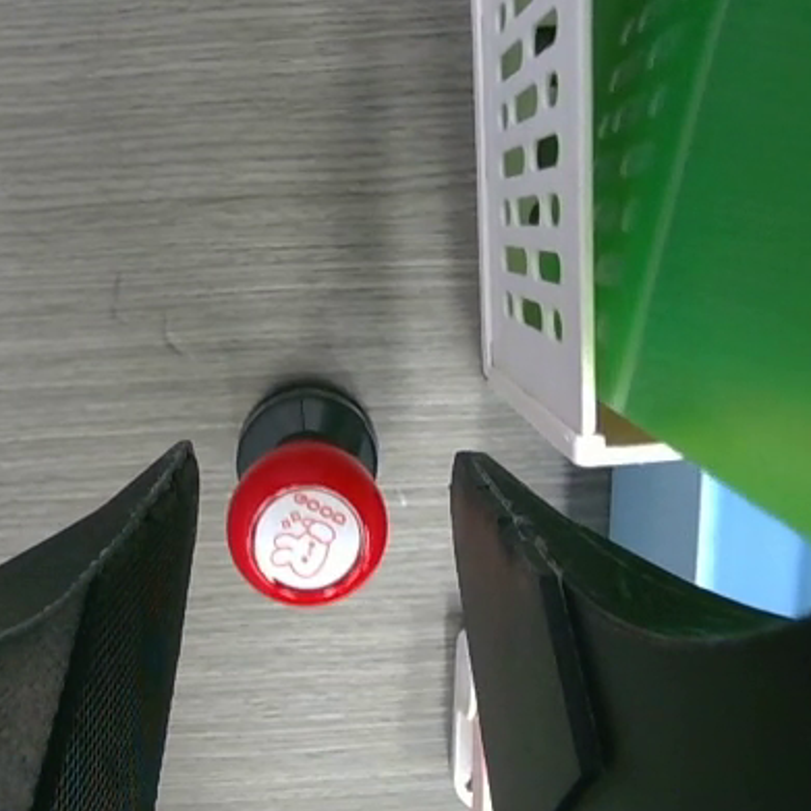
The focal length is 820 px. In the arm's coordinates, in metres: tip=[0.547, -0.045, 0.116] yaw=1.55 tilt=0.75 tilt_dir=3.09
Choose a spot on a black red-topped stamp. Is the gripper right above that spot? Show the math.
Black red-topped stamp: at (303, 519)
Going straight down, the gripper lands at: (325, 391)
Gap right in the picture ~ -0.006 m
Gap up in the picture ~ -0.018 m
Picture right, in the arm's axes = (cos(yaw), sin(yaw)) = (cos(1.55), sin(1.55)) = (0.021, 1.000)
Picture up, in the arm's axes = (-sin(yaw), cos(yaw)) = (-1.000, 0.021)
Move = gap right * picture right + gap up * picture up = -0.006 * (0.021, 1.000) + (-0.018) * (-1.000, 0.021) = (0.018, -0.006) m
New position = tip + move = (0.547, -0.045) + (0.018, -0.006) = (0.565, -0.051) m
Length of the move = sqrt(0.018**2 + (-0.006)**2) = 0.019 m
Lined up (within 0.02 m)? 0.019 < 0.02, so yes
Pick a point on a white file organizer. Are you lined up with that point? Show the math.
White file organizer: at (536, 171)
Going straight down, the gripper lands at: (325, 391)
Gap right in the picture ~ 0.046 m
Gap up in the picture ~ 0.056 m
Picture right, in the arm's axes = (cos(yaw), sin(yaw)) = (cos(1.55), sin(1.55)) = (0.021, 1.000)
Picture up, in the arm's axes = (-sin(yaw), cos(yaw)) = (-1.000, 0.021)
Move = gap right * picture right + gap up * picture up = 0.046 * (0.021, 1.000) + 0.056 * (-1.000, 0.021) = (-0.055, 0.047) m
New position = tip + move = (0.547, -0.045) + (-0.055, 0.047) = (0.492, 0.002) m
Length of the move = sqrt((-0.055)**2 + 0.047**2) = 0.072 m
Lined up (within 0.02 m)? 0.072 >= 0.02, so no
